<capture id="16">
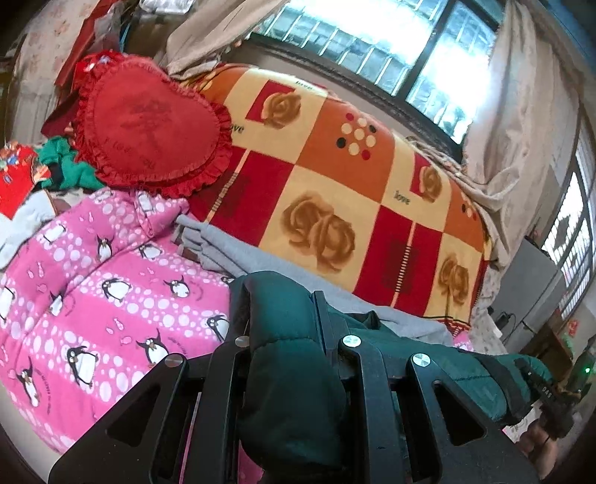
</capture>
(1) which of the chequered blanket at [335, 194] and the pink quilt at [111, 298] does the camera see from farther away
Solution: the chequered blanket
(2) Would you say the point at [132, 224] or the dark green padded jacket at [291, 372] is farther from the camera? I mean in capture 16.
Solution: the point at [132, 224]
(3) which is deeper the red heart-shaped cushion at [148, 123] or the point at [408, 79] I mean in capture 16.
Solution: the point at [408, 79]
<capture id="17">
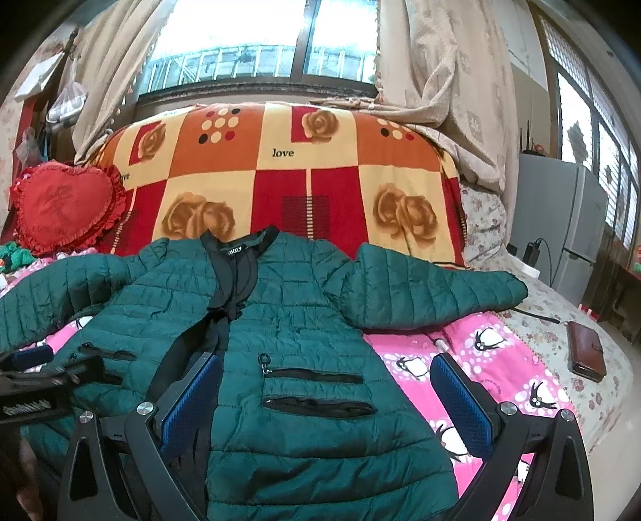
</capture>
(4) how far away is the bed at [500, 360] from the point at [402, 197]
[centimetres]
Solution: 45.9 cm
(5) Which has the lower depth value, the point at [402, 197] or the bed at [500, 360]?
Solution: the bed at [500, 360]
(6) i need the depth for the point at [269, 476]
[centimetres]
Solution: 14.3 cm
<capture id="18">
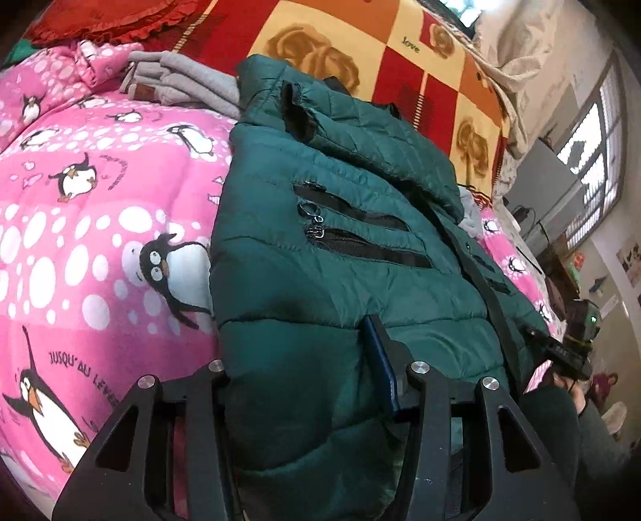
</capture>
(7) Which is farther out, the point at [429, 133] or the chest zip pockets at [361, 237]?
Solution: the point at [429, 133]
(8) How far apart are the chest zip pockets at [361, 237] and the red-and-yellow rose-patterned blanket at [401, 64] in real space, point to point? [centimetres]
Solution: 54.8 cm
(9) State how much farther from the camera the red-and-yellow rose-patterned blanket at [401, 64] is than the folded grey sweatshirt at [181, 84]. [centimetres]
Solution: 17.9 cm
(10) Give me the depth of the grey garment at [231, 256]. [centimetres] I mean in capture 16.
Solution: 44.9 cm
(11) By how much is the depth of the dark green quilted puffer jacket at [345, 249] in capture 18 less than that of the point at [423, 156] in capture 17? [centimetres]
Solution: 46.2 cm
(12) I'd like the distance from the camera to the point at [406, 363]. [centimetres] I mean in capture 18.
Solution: 8.1 cm
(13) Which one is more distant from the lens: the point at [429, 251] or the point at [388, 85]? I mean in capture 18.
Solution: the point at [388, 85]
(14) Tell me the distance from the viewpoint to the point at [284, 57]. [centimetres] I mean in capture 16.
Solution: 72.0 cm
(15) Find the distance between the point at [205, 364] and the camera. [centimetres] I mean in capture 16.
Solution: 7.4 cm
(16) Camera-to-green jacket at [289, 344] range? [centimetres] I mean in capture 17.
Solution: 30.9 cm
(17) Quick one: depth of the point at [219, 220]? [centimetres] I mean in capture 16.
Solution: 52.5 cm
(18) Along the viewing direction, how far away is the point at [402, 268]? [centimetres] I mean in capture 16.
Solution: 62.0 cm
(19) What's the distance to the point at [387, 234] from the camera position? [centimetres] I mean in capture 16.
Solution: 61.3 cm
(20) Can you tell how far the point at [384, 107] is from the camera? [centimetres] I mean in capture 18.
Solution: 43.5 cm
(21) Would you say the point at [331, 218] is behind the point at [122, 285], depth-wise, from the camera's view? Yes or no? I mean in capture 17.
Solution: yes
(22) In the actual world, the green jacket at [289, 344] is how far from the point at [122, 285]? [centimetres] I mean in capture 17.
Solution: 34.5 cm
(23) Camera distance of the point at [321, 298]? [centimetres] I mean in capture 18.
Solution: 10.8 cm
